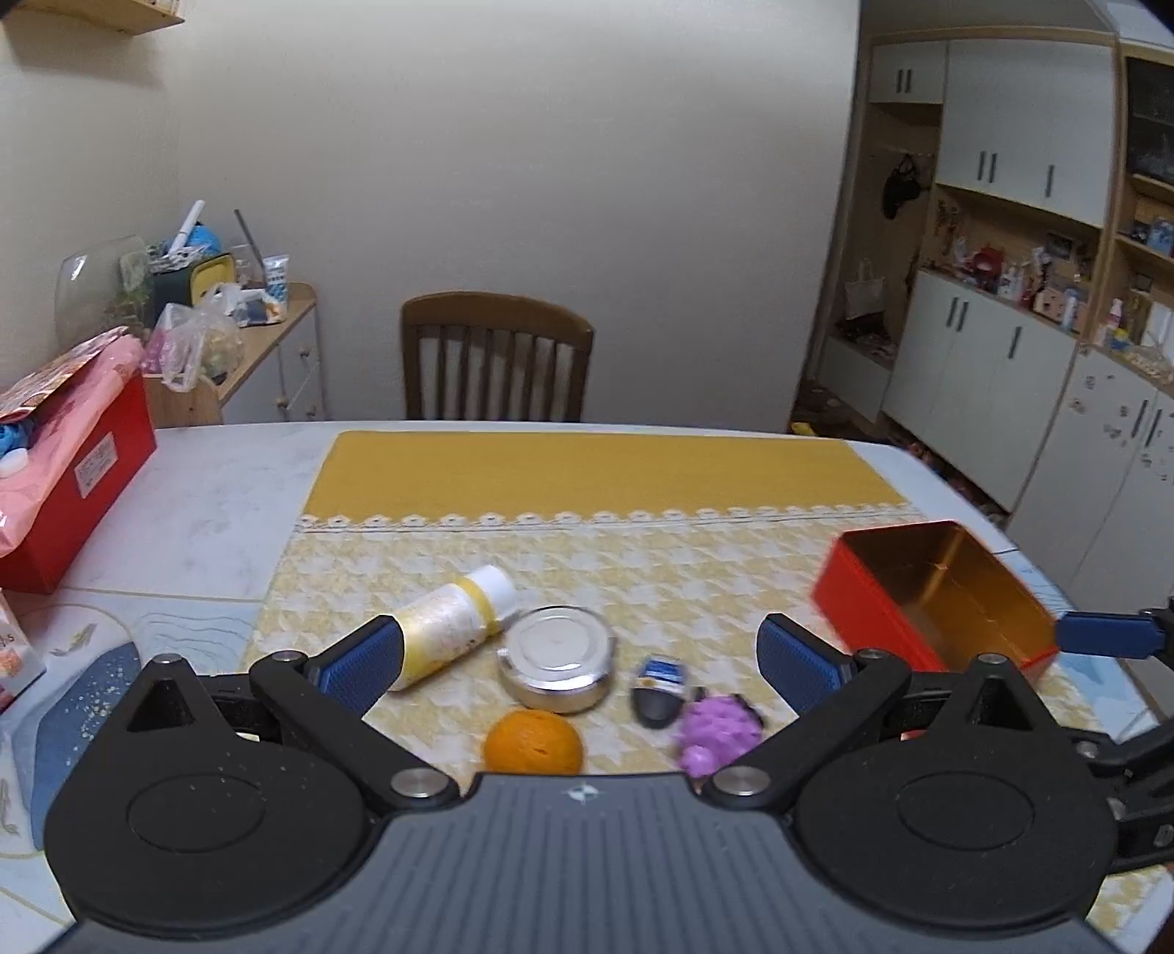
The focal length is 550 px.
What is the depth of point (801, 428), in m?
1.858
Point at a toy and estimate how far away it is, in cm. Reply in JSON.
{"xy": [719, 726], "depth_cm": 28.0}
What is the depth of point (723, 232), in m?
1.221
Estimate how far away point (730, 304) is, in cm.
132.7
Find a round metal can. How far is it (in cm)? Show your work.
Position in the image: (556, 654)
Opposite edges: (498, 651), (611, 665)
Span in the image = √((611 − 498)² + (665 − 651)²) = 114 px
Actual span ≈ 7.2 cm
Depth = focal length × actual span ÷ span in the image = 550 × 7.2 ÷ 114 = 34.7 cm
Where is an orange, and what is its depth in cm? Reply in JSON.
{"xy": [532, 740], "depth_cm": 25.7}
